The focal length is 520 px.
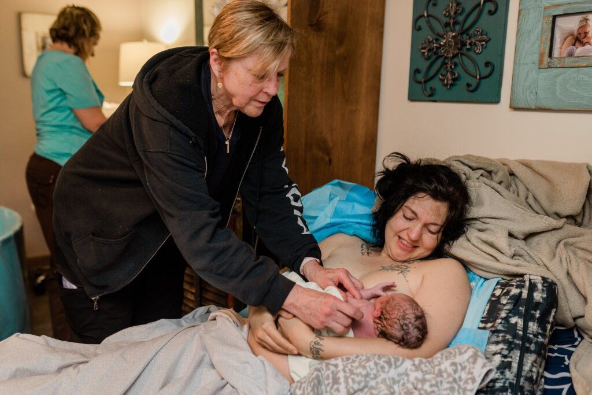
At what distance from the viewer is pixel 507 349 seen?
1.33 m

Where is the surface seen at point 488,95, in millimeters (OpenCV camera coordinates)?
(733, -387, 1994)

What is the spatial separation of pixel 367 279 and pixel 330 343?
1.02 feet

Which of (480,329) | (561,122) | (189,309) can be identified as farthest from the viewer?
(189,309)

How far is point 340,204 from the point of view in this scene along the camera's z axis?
1957 millimetres

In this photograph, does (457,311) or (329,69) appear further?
(329,69)

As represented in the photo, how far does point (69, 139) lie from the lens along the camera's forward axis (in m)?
2.69

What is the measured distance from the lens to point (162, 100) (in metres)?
1.32

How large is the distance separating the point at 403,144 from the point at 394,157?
126 millimetres

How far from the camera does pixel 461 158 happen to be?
179cm

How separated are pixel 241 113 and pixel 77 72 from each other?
144cm

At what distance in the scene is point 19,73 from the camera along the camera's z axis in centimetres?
360

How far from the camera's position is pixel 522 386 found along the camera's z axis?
1.28 m

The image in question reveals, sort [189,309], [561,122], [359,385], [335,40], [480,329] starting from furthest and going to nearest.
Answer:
1. [189,309]
2. [335,40]
3. [561,122]
4. [480,329]
5. [359,385]

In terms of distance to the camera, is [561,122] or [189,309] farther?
[189,309]

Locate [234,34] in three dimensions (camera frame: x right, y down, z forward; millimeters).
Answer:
(-148, -392, 1263)

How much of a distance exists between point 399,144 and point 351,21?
58 centimetres

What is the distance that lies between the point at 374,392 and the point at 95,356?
0.76 metres

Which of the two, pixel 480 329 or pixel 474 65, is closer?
pixel 480 329

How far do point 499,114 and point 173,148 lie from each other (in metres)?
1.31

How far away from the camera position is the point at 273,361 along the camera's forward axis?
1.38m

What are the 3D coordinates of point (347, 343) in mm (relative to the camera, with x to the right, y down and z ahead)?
(133, 377, 1354)

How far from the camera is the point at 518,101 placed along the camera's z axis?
1911mm
